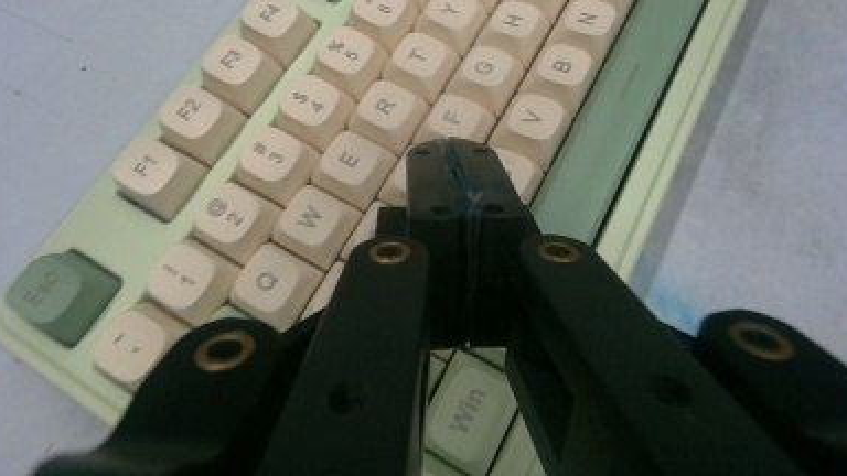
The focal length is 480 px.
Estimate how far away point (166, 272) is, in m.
0.116
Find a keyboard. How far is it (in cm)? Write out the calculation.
Location: (285, 135)
Edge pixels: (62, 226), (730, 35)
Size in the image = sqrt((730 - 62)**2 + (226 - 35)**2) = 695 px
Real size ~ 20.0 cm
Depth = focal length * real size / size in the image = 480 * 20.0 / 695 = 13.8 cm
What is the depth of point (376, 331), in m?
0.062
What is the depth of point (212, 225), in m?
0.120
